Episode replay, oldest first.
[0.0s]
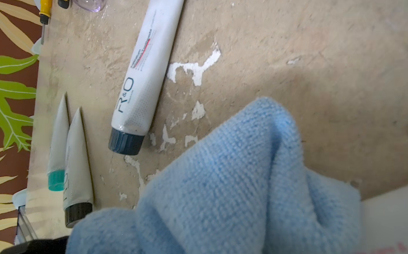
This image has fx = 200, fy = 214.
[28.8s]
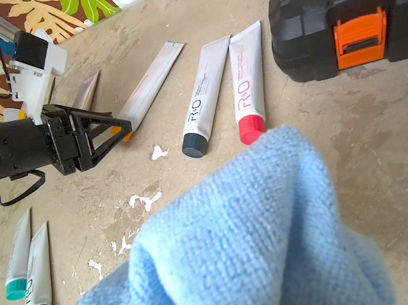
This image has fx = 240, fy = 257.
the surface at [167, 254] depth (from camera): 7.1 centimeters
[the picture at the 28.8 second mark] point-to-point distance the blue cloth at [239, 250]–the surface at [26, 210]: 60.2 centimeters
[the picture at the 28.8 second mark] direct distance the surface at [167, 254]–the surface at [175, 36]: 41.4 centimeters
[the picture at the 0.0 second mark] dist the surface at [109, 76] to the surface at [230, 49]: 19.3 centimeters
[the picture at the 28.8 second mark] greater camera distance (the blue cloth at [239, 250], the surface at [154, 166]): the surface at [154, 166]
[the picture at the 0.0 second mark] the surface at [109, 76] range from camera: 27.3 centimeters
